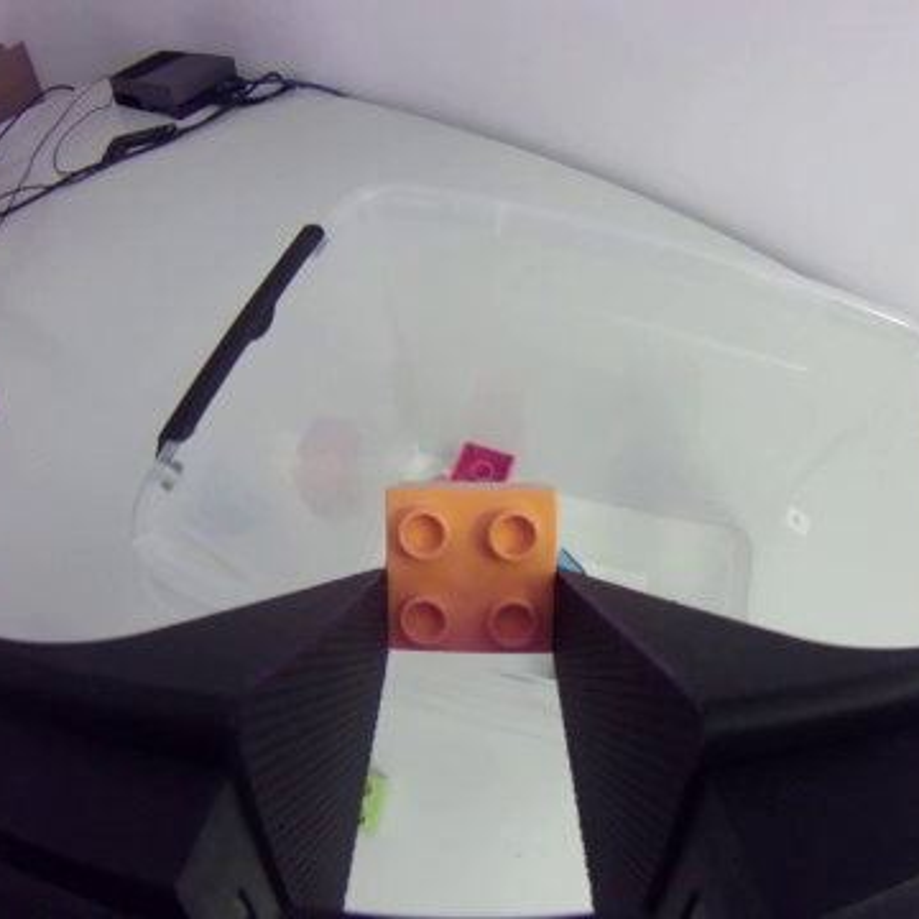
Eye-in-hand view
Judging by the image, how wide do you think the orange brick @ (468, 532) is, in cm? 3.0
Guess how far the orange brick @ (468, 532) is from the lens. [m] 0.103
